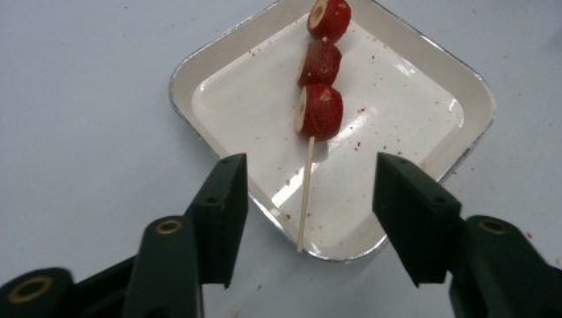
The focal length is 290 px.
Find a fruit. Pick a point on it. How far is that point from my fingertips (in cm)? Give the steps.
Where the fingertips would meet: pixel (305, 178), depth ~ 11.4 cm
Fruit: pixel (326, 21), depth ~ 18.0 cm
Forward = object depth - fingertip depth = 18.0 - 11.4 = 6.6 cm
Right of the fingertips ~ 1.9 cm
Down from the fingertips ~ -9.4 cm
Total distance = sqrt(forward**2 + right**2 + down**2) = sqrt(6.6**2 + 1.9**2 + (-9.4)**2) = 11.6 cm
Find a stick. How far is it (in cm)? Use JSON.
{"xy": [310, 139], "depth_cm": 15.7}
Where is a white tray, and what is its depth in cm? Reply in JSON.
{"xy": [420, 106], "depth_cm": 18.1}
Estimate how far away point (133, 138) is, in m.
0.172
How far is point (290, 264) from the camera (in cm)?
14.5
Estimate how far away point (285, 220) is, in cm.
14.9
